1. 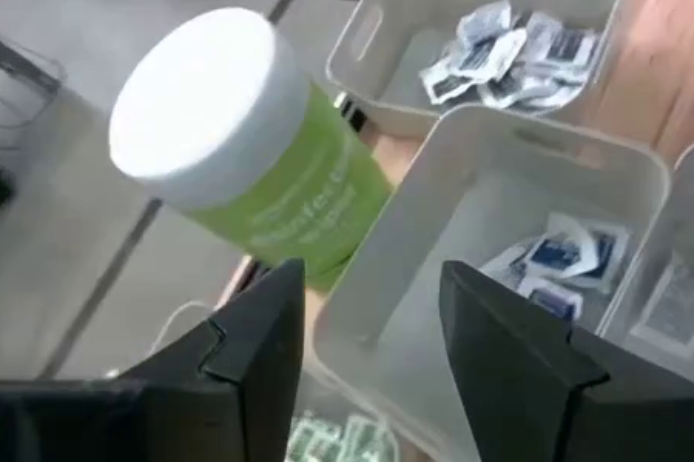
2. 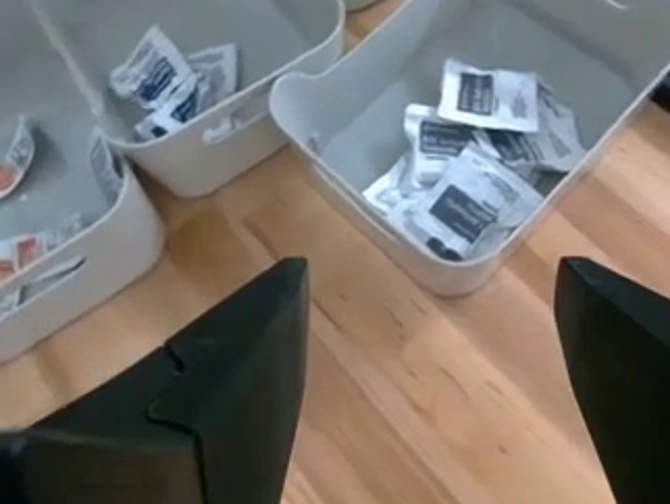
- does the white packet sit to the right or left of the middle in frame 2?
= right
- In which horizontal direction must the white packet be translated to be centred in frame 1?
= left
